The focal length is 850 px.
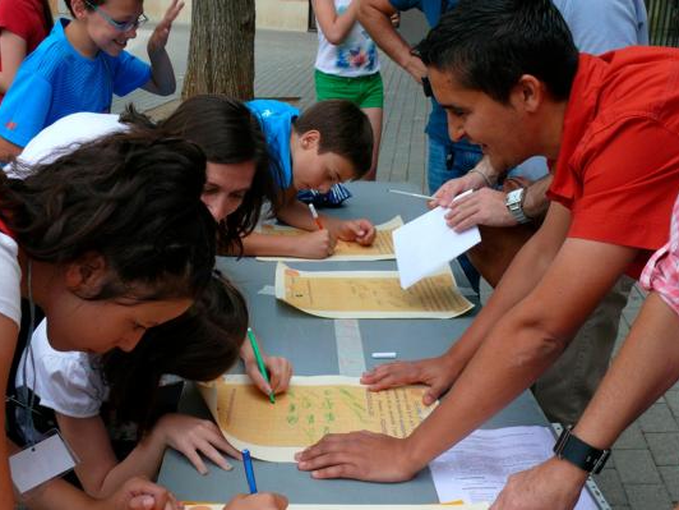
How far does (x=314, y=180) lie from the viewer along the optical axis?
2.56m

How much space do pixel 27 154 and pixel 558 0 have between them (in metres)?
1.36

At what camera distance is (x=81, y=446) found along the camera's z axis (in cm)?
157

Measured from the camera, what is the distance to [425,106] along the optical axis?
8501 millimetres

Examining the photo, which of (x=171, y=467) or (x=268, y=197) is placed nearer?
(x=171, y=467)

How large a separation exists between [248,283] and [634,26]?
4.06 ft

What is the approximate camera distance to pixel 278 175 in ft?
8.21

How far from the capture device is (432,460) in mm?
1414

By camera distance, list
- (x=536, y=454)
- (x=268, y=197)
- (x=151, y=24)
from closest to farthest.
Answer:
1. (x=536, y=454)
2. (x=268, y=197)
3. (x=151, y=24)

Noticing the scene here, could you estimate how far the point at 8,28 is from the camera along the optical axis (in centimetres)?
318

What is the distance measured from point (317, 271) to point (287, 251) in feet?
0.49

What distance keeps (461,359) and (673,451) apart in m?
1.65

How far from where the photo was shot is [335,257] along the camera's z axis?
2399mm

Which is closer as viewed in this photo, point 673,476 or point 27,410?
point 27,410

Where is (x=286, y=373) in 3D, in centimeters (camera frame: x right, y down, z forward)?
(-10, 23, 165)

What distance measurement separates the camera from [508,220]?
2094 millimetres

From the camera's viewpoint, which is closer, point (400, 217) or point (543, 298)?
point (543, 298)

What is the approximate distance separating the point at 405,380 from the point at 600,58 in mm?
731

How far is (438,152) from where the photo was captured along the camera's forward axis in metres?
2.96

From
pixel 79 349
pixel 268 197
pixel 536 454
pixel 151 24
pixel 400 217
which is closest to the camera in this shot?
pixel 79 349

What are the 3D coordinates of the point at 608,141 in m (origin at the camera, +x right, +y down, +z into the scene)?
(0.44, -0.18, 1.37)

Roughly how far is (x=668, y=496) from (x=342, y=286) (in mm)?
1376

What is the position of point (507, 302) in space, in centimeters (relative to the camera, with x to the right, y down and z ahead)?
(35, 10, 179)
